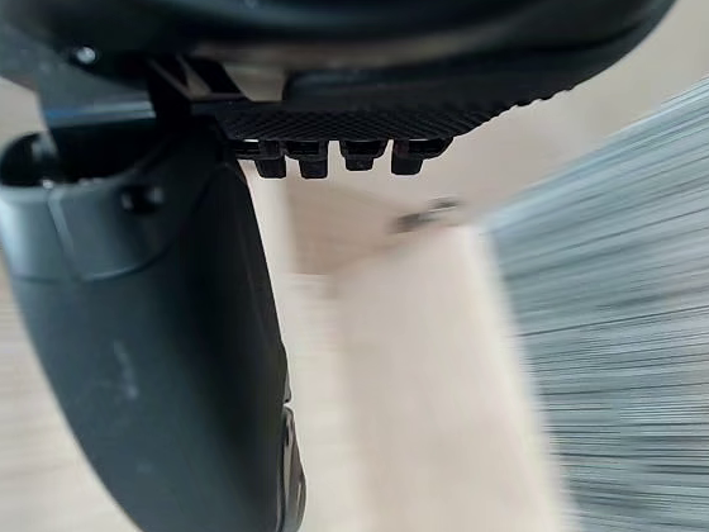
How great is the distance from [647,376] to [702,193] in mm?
250

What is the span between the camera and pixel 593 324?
1.903 ft

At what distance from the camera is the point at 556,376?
1.999ft

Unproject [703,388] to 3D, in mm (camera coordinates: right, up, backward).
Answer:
(435, -152, -489)

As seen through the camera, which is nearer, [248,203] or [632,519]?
[248,203]

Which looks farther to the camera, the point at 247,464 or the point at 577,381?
the point at 577,381

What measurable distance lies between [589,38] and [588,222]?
63.3 cm

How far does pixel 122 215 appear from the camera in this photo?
0.040 metres

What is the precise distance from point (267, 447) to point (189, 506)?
0.047 feet

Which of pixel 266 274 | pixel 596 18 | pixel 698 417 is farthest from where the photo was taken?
pixel 698 417

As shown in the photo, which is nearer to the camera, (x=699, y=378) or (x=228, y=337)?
(x=228, y=337)

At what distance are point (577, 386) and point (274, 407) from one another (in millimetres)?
646

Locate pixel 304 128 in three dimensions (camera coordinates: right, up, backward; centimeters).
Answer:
(-1.0, 2.7, -7.5)

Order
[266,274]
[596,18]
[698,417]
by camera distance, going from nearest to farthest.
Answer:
[596,18]
[266,274]
[698,417]

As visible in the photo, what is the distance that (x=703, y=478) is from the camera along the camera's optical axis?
1.582ft

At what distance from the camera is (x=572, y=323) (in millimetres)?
598

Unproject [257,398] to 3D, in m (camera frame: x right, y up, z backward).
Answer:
(-0.016, -0.021, -0.061)

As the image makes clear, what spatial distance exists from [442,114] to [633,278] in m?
0.611

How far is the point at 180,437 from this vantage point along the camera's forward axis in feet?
0.179

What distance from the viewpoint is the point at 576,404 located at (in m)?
0.589

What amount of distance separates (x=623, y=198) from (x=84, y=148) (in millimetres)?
667

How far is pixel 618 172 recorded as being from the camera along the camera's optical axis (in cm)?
56.5

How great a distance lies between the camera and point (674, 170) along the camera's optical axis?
52.0 centimetres
